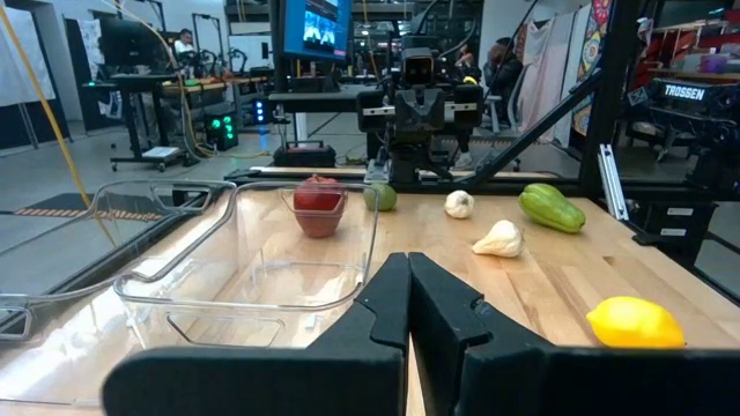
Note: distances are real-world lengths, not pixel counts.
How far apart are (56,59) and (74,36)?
52.6 centimetres

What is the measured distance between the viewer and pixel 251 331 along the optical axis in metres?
0.365

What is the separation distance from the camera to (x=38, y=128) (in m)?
4.431

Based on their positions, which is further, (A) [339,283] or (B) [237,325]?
(A) [339,283]

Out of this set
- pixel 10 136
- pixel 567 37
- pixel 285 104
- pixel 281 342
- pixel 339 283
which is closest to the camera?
pixel 281 342

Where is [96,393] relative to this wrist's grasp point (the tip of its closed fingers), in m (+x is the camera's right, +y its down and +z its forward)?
(-0.231, 0.126, 0.186)

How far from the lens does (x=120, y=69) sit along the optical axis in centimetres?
374.2

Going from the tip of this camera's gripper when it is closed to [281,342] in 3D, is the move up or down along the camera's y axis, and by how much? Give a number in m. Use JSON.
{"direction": "down", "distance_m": 0.104}

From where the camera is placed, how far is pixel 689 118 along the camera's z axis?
754mm

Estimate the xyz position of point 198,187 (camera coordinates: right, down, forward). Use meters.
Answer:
(-0.337, -0.046, 0.718)

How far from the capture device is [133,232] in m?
0.566

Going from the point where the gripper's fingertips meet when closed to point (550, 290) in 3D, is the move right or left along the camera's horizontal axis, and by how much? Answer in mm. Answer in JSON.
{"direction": "right", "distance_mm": 194}

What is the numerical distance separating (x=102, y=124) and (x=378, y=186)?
5268 mm

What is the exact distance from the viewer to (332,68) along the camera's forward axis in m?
1.766

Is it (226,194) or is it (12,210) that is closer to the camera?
(226,194)

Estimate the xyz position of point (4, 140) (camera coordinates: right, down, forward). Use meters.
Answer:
(-4.171, -0.807, 4.194)

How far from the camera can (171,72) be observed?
391.8 cm

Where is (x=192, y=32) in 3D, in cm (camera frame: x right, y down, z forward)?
(-199.2, -197.2, 409.0)

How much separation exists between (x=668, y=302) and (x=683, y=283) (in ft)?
0.195

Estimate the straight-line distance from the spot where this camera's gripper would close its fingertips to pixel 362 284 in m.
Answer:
0.339

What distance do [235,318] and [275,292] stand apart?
5.5 cm

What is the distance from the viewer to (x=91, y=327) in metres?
0.367

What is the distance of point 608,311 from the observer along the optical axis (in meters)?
0.335

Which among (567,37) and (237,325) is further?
(567,37)

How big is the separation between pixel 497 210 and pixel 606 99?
303 millimetres

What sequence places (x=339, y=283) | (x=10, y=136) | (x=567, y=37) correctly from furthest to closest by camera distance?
(x=10, y=136), (x=567, y=37), (x=339, y=283)

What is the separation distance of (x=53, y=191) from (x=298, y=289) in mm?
3944
